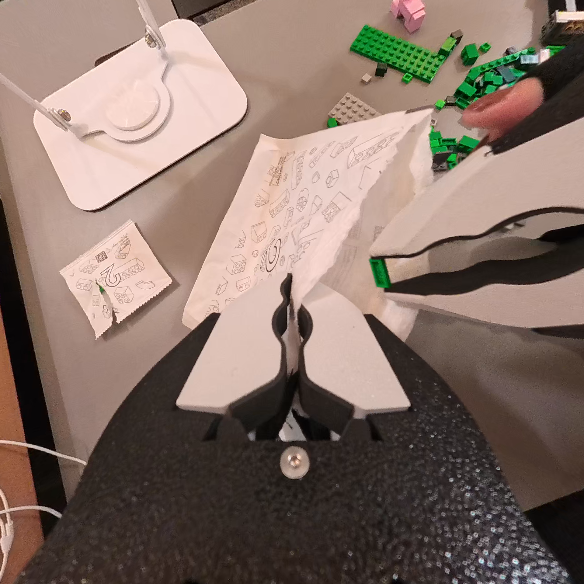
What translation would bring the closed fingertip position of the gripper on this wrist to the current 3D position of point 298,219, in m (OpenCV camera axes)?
(0.004, -0.038, 0.017)

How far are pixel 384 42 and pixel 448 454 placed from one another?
0.38 m

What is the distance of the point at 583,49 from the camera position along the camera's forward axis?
2.84 inches

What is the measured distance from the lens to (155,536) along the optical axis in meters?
0.04

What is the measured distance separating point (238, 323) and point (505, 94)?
0.12 metres

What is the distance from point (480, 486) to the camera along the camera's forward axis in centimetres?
5.0

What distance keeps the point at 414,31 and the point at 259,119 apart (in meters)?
0.20

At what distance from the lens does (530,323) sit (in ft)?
0.31

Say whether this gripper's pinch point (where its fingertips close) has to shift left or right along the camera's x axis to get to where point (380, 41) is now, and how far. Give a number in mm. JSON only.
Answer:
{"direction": "right", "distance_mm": 95}

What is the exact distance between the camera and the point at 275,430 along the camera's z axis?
0.22 meters

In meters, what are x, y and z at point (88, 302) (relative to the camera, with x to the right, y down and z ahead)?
(-0.205, 0.010, 0.247)

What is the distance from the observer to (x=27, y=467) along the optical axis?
0.21m

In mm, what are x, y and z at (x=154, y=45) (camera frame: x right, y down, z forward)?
(-152, -272, 270)

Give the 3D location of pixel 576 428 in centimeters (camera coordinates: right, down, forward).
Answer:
(23.2, 11.1, 20.0)

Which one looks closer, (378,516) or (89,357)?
(378,516)

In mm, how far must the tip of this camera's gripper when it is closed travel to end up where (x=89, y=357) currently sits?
239

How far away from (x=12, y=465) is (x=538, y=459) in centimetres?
43.2

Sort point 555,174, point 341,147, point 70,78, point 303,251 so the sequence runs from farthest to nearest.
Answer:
point 70,78 → point 341,147 → point 303,251 → point 555,174

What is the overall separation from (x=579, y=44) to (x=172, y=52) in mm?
374

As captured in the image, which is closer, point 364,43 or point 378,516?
point 378,516

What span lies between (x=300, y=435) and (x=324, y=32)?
428 mm

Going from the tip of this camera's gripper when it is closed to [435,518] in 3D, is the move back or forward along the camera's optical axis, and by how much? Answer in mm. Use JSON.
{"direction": "back", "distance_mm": 101}

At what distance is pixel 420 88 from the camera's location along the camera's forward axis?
25.8 centimetres

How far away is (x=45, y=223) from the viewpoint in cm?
27.3

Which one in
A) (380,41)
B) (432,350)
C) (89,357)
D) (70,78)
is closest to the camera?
(432,350)

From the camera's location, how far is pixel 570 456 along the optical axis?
19.7 cm

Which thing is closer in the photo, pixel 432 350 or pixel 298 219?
pixel 298 219
